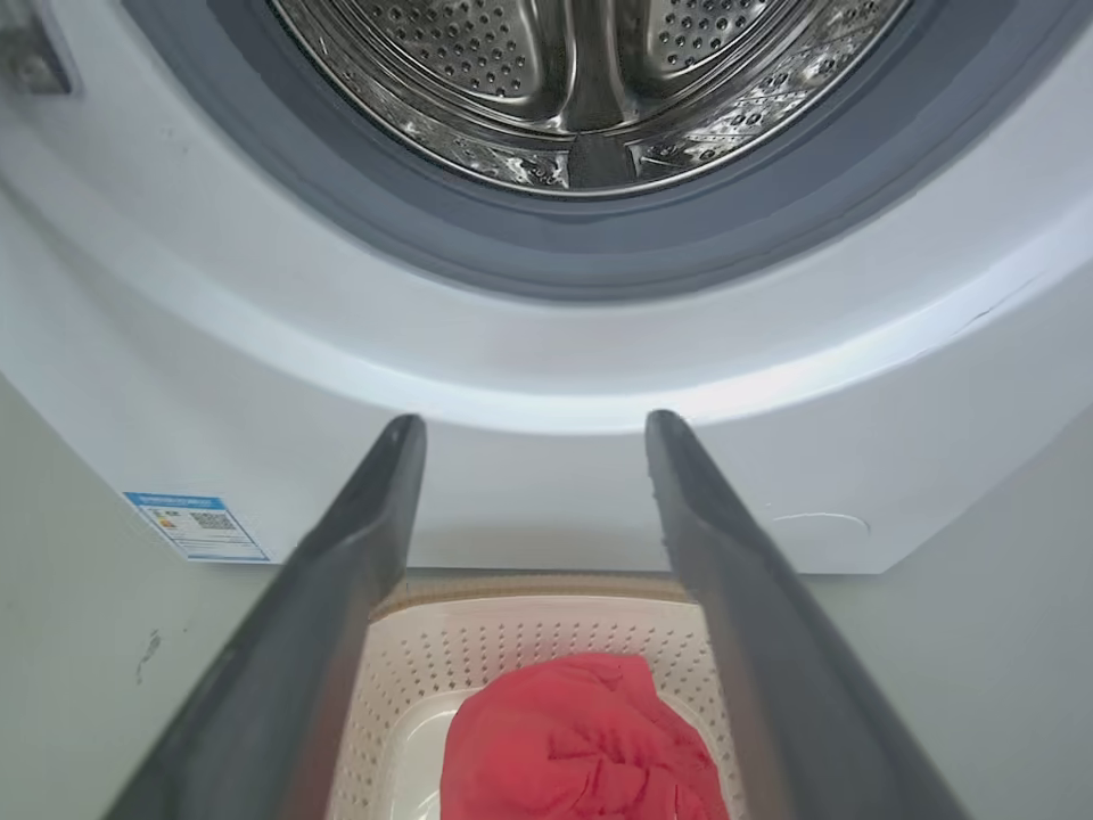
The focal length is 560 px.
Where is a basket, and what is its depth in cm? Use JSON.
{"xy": [553, 633], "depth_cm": 37.9}
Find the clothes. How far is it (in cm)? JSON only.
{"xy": [582, 746], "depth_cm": 31.3}
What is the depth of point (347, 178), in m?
0.231
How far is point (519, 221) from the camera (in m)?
0.281
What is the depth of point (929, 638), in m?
0.479
